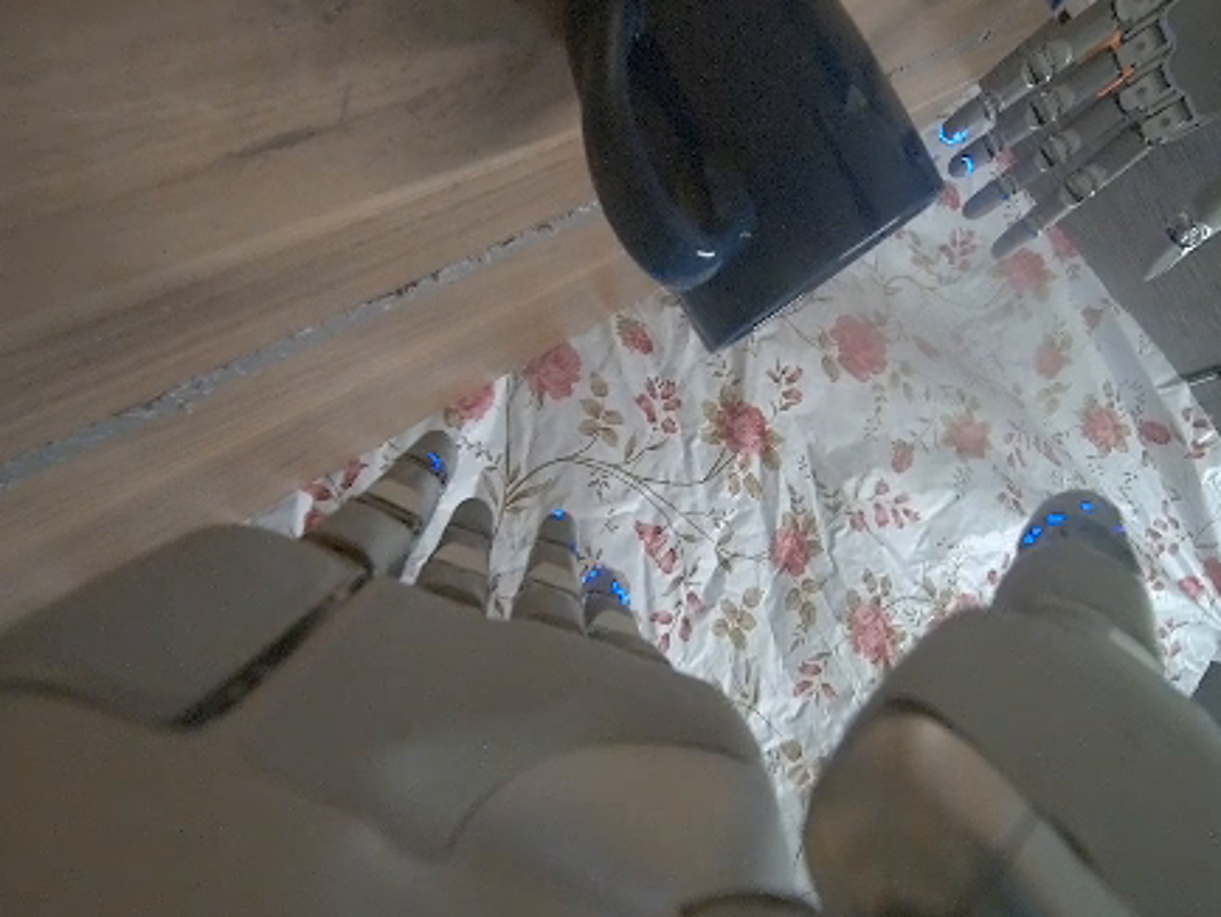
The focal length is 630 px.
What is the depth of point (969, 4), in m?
0.438
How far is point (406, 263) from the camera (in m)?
0.268
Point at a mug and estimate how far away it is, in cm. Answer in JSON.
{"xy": [744, 102], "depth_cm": 16.1}
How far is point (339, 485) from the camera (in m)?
0.505
